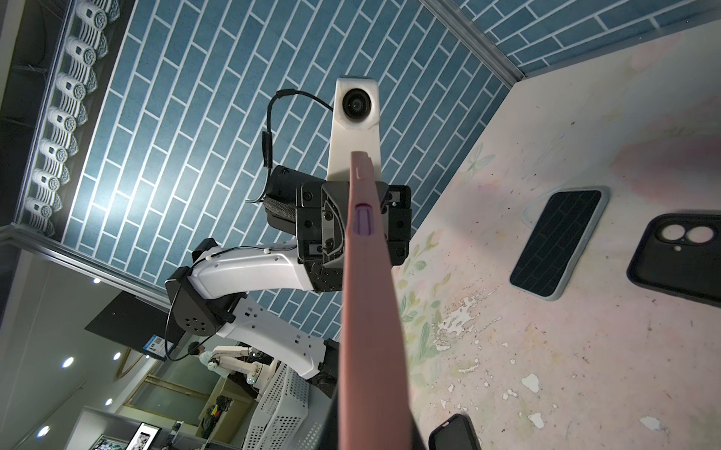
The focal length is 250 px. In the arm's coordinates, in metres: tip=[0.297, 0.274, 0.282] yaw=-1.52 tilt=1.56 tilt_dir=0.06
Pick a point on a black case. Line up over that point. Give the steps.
Black case: at (662, 272)
Going straight down, the gripper lands: below the picture
Error right in the picture ≈ 0.124 m
Error up in the picture ≈ 0.137 m
Picture right, in the arm's axes = (cos(yaw), sin(yaw)) = (cos(-1.52), sin(-1.52)) = (0.051, -0.999)
Picture up, in the arm's axes = (-sin(yaw), cos(yaw)) = (0.999, 0.051)
Move = error right × picture right + error up × picture up = 0.124 × (0.051, -0.999) + 0.137 × (0.999, 0.051) = (0.143, -0.117) m
Goal = tip + move = (0.297, 0.274) + (0.143, -0.117) = (0.440, 0.157) m
Distance to move = √(0.143² + (-0.117)²) = 0.185 m
Lined up already (within 0.02 m)? 0.185 ≥ 0.02, so no
